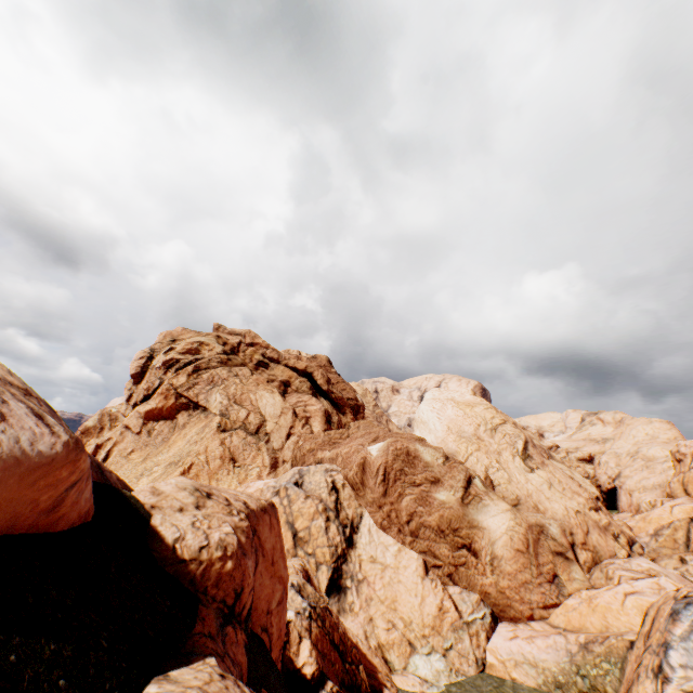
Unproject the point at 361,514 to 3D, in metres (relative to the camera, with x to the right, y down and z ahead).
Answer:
(1.17, 13.51, 27.80)

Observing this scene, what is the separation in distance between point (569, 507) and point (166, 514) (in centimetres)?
3386

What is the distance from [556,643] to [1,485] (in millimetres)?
28017

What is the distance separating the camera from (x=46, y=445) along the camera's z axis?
423 centimetres

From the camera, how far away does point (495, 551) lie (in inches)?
977

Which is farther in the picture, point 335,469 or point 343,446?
point 343,446

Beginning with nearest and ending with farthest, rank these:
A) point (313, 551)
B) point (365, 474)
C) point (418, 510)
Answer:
1. point (313, 551)
2. point (418, 510)
3. point (365, 474)

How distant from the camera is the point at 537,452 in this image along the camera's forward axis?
113 ft

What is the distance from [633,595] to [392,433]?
1911 centimetres

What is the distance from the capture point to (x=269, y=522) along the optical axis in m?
9.96

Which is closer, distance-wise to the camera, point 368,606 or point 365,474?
point 368,606

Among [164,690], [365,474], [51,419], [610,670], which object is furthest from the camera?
[365,474]

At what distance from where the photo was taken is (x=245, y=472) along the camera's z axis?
33.8 metres

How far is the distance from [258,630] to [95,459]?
17.9 feet

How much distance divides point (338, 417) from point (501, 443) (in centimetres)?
2169

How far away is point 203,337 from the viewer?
44.6 m

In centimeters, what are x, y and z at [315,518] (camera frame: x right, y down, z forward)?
(-232, 1288, 2600)

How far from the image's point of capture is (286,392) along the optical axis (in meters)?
45.1

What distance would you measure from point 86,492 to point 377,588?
24271 millimetres

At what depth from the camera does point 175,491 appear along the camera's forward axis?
7.84 meters

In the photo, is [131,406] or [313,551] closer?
[313,551]

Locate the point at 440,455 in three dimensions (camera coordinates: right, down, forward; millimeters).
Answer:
(7995, 9289, 29578)

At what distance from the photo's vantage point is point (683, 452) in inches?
1909
